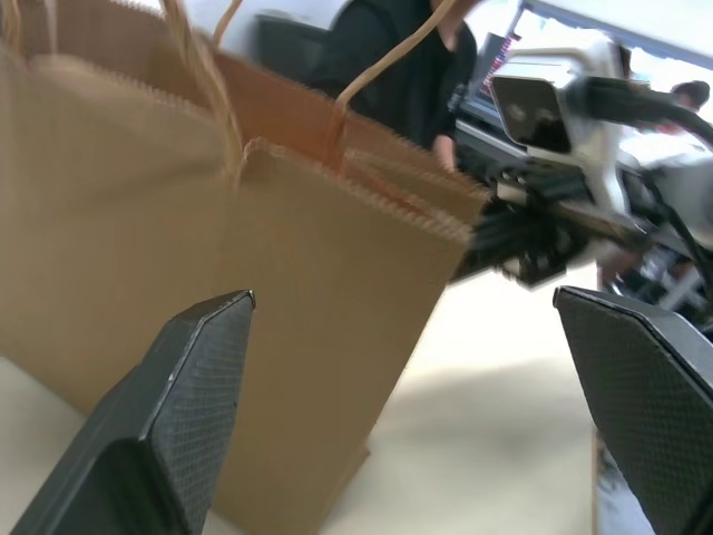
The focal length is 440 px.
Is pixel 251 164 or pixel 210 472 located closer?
pixel 210 472

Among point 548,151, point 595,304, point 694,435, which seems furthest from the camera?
point 548,151

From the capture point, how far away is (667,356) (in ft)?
0.21

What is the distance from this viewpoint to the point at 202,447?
6.8cm

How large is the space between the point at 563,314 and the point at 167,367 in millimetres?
83

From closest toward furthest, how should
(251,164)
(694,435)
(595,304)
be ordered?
(694,435) < (595,304) < (251,164)

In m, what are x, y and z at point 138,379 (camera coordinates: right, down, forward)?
(-0.031, 0.016, 0.062)

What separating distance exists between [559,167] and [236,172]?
165mm

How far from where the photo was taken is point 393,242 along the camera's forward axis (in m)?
0.13

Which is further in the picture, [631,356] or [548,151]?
[548,151]

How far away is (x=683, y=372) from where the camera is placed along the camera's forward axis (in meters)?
0.06

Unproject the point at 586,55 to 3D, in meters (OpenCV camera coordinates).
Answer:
(0.099, -0.092, 0.188)

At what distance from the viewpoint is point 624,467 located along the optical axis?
0.08 meters

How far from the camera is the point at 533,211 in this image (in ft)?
0.73

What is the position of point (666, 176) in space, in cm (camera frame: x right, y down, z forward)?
(16.9, -5.1, 23.8)

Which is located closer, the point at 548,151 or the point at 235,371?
the point at 235,371

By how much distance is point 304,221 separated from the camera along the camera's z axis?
0.14 m

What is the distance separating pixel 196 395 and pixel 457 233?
0.286 ft

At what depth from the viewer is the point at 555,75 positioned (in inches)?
7.32

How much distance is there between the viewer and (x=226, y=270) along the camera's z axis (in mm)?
149

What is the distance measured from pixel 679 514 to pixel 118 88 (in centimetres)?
18.5

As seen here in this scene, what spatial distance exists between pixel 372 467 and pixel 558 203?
0.18m
